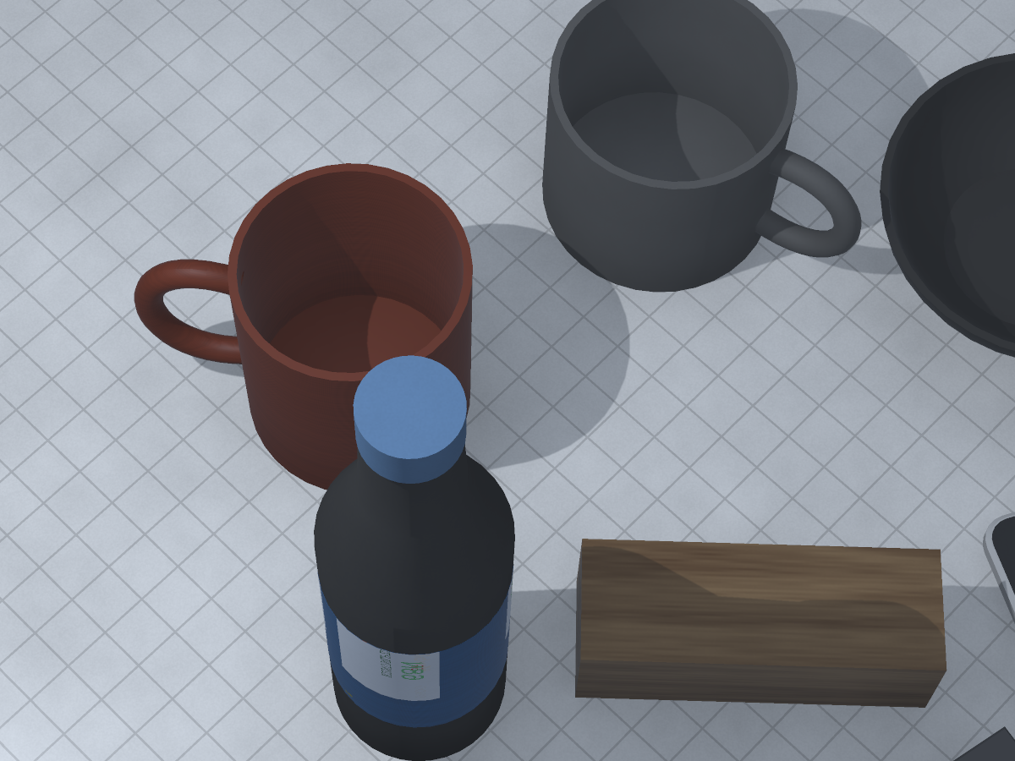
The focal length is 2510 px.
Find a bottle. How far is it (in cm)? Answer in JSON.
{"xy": [415, 569], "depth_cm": 71.6}
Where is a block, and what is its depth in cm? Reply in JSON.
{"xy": [759, 623], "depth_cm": 84.0}
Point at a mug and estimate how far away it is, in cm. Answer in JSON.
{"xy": [327, 303], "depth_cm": 92.8}
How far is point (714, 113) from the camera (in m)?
0.97
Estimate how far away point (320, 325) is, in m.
0.93
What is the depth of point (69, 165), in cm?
95.5
